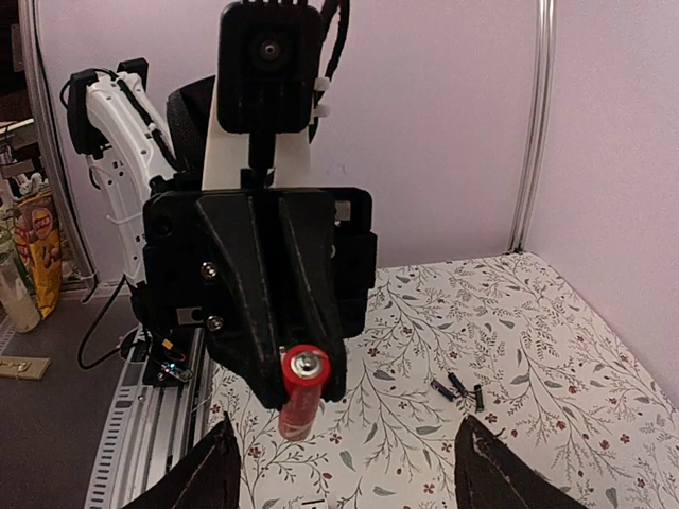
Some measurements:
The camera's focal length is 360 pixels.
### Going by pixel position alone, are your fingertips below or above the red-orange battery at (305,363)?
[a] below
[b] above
a

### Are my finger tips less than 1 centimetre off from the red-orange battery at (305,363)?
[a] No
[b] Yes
a

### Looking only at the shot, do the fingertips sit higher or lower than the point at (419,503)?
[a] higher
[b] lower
a

